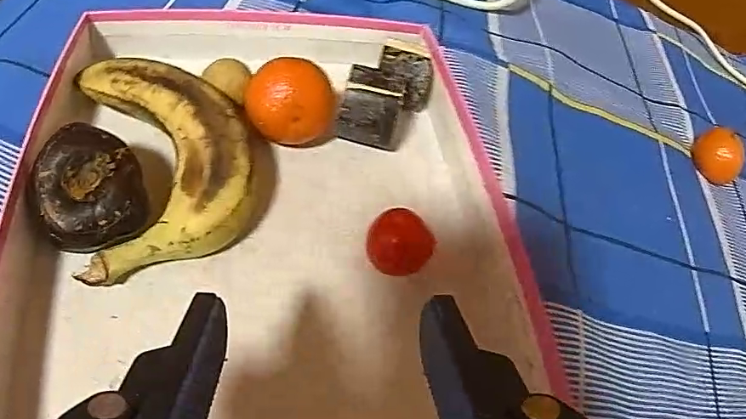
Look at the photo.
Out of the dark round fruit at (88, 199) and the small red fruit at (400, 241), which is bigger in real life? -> the dark round fruit
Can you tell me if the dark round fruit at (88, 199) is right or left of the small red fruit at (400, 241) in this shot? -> left
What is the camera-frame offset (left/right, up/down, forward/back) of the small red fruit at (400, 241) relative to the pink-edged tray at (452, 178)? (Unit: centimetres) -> 3.2 cm to the left, 2.2 cm down and 4.7 cm back
